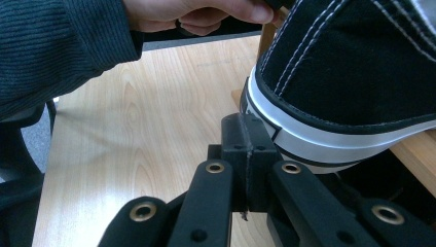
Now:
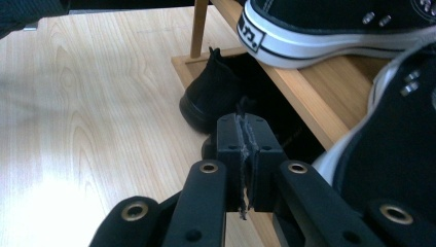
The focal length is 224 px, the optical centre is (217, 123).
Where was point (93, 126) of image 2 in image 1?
[153, 164]
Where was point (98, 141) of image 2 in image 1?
[158, 181]
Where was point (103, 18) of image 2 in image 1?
[166, 53]
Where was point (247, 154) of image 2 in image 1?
on the gripper
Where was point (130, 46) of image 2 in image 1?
[190, 80]
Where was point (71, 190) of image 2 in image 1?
hidden
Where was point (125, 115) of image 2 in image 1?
[185, 154]
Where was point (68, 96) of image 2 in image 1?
[132, 132]
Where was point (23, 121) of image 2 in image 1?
[93, 157]
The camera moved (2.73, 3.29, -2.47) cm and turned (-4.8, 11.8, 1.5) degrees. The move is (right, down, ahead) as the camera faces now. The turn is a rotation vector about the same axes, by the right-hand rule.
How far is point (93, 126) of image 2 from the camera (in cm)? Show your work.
Same point in image 1: (153, 164)
Lens distortion: small
Corrected for the turn = (153, 164) rotated by (4.8, -11.8, -1.5) degrees = (101, 150)
Parallax in y = 150 - 126 = 24 px
Pixels from centre = 150 - 123 = 27 px
Depth = (focal length × move down - pixels from centre × move ahead) / parallax = (224 × 3.29 - 27 × (-2.47)) / 24 = (736.96 - (-66.69)) / 24 = 803.65 / 24 = 33.5 cm
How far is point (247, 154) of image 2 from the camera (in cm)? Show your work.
Same point in image 1: it moves with the camera, so can't triangulate
Depth by eye ≈ 8.4 cm
